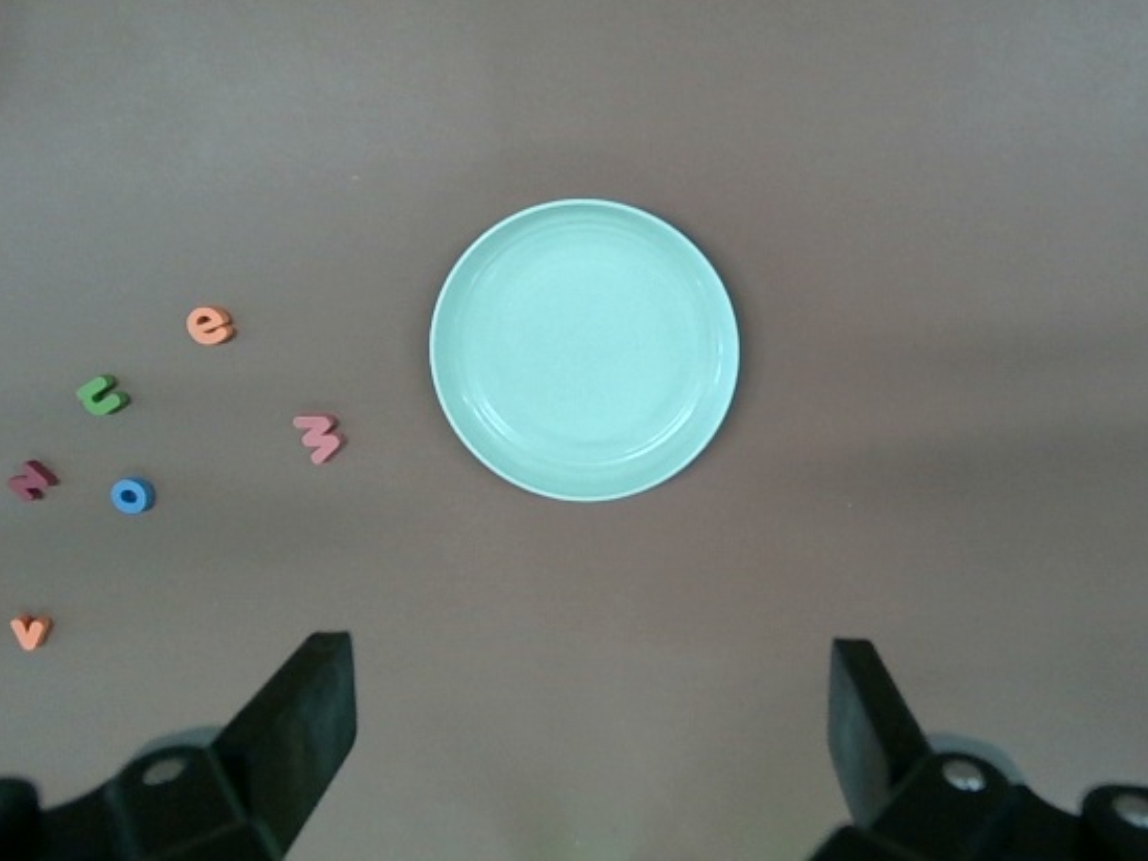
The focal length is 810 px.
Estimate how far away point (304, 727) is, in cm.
12.7
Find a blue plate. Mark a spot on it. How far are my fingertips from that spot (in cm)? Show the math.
Where the fingertips would meet: at (599, 656), depth ~ 16.4 cm
Blue plate: at (585, 342), depth ~ 54.1 cm
Forward = object depth - fingertip depth = 54.1 - 16.4 = 37.7 cm
Right of the fingertips ~ -3.4 cm
Down from the fingertips ~ -7.2 cm
Straight-line distance = sqrt(forward**2 + right**2 + down**2) = sqrt(37.7**2 + (-3.4)**2 + (-7.2)**2) = 38.5 cm
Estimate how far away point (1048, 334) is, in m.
0.540
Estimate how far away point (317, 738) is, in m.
0.134
